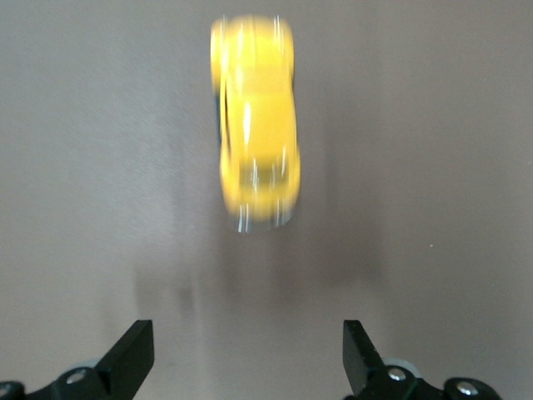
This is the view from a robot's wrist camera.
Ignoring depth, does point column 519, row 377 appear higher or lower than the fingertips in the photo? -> Lower.
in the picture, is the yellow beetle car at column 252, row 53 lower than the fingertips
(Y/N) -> N.
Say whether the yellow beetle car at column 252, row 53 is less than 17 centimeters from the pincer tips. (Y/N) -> Y.
